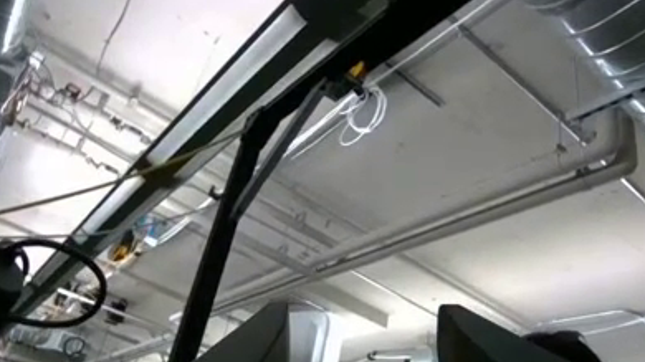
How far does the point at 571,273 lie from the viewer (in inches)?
135.39

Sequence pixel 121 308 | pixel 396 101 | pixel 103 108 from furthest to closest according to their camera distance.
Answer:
pixel 121 308
pixel 103 108
pixel 396 101

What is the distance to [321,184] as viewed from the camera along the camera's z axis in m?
3.383

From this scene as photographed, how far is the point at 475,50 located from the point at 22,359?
4.943m

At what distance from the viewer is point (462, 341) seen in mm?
89

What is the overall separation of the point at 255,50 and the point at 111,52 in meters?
1.405

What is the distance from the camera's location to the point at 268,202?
3.617 meters

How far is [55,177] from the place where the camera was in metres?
3.564

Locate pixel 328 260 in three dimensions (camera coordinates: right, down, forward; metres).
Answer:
(0.040, 0.557, 3.713)

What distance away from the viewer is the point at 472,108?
2.662 meters

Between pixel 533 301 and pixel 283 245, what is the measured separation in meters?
1.850

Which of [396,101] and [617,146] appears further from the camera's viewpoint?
[396,101]

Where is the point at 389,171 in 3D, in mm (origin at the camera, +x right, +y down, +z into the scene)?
(389, -52, 3146)

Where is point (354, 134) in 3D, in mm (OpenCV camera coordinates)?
(176, -248, 2989)

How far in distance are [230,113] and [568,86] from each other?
1.539m

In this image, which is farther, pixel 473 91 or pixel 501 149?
pixel 501 149

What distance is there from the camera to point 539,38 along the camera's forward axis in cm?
230.6

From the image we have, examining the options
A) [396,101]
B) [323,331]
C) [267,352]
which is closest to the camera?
[267,352]

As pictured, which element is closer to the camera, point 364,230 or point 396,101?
point 396,101

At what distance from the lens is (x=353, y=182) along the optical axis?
3.301m

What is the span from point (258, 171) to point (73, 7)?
6.602 ft

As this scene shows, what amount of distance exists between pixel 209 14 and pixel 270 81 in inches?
35.10

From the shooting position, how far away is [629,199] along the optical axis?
110.92 inches
